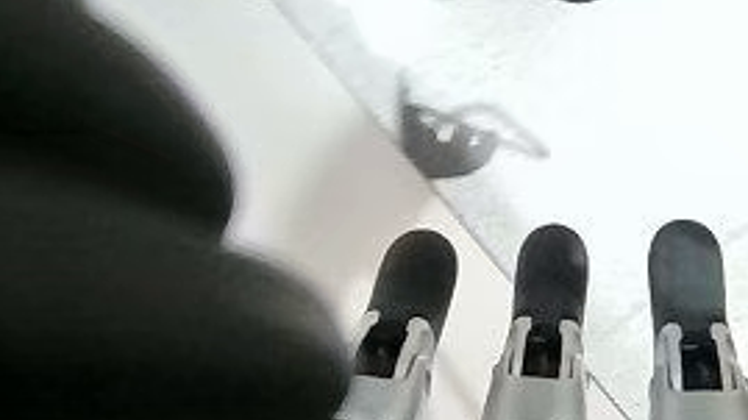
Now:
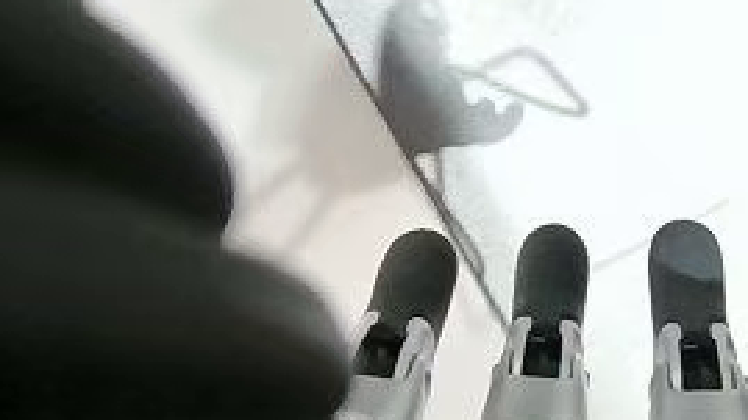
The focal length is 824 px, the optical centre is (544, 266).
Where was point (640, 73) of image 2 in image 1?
[670, 93]
